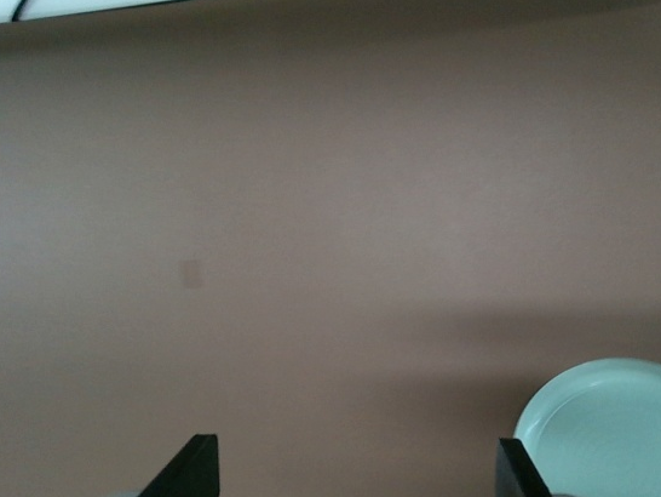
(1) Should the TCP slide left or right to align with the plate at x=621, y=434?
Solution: right
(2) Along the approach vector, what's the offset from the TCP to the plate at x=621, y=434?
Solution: 209 mm
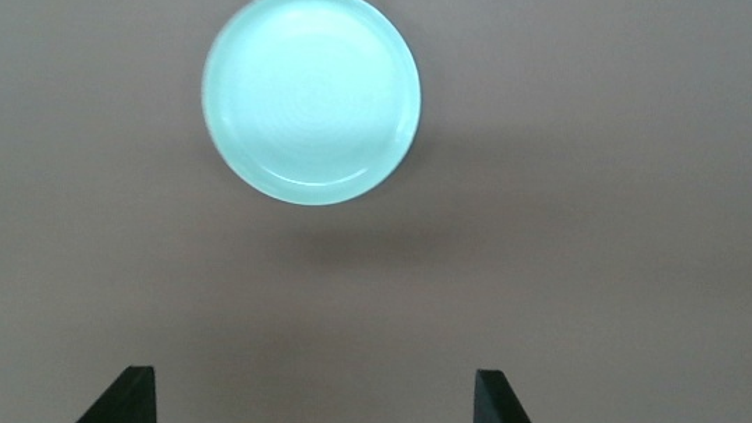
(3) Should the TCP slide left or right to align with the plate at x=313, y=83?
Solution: left
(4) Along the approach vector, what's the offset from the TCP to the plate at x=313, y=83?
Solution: 316 mm
